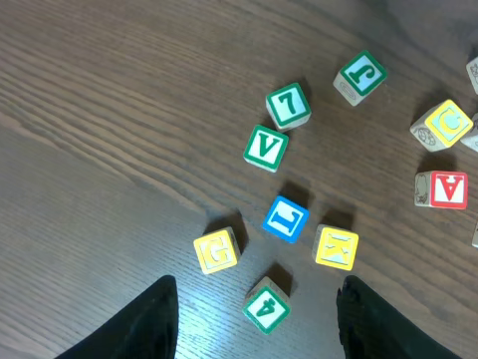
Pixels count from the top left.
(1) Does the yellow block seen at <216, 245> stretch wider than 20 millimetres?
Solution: yes
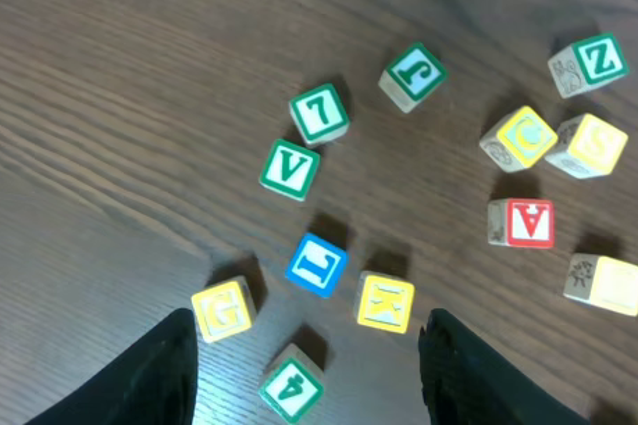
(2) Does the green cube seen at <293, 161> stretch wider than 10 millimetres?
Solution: yes
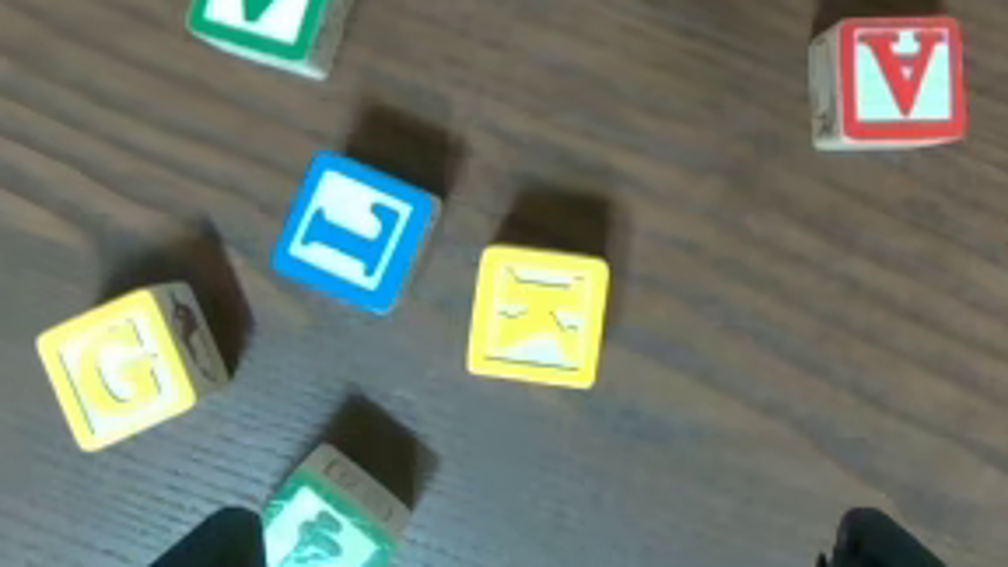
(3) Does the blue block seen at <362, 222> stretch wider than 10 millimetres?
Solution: yes
